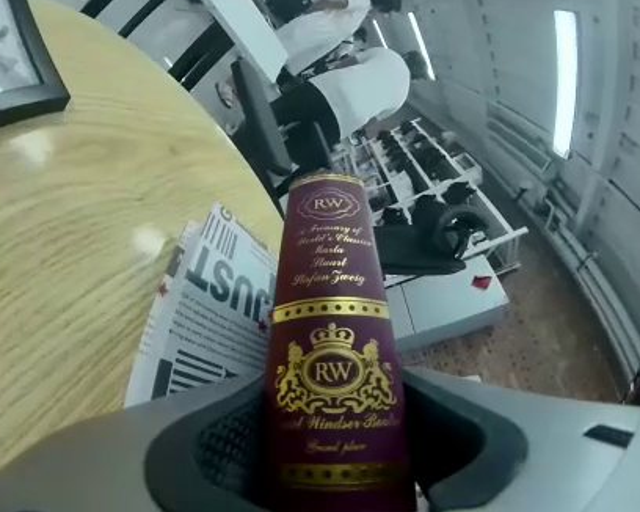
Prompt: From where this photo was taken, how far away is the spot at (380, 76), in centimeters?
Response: 120.2cm

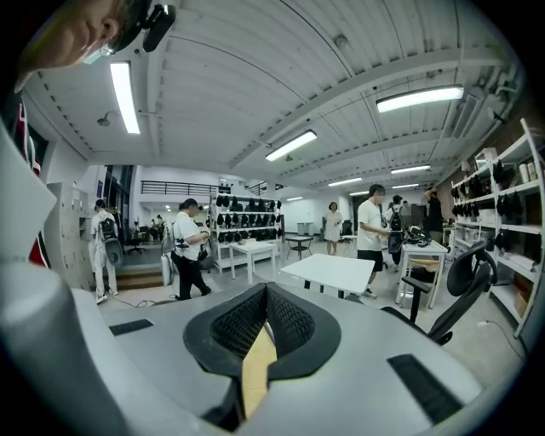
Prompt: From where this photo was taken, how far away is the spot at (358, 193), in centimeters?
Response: 491.7cm

